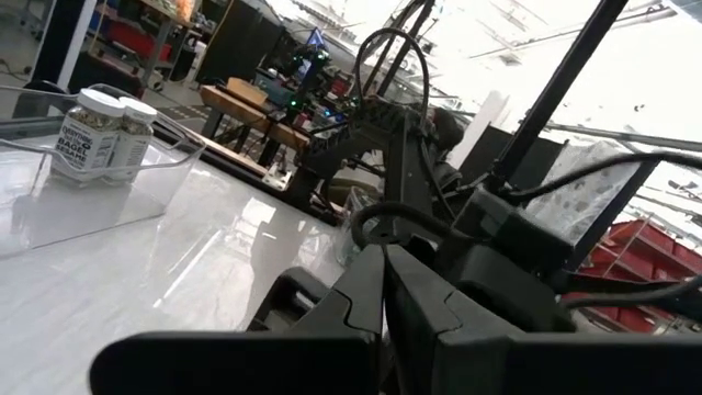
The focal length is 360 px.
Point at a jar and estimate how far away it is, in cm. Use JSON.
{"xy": [86, 140], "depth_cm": 40.6}
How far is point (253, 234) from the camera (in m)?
0.562
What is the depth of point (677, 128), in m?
3.399
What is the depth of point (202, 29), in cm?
401.3
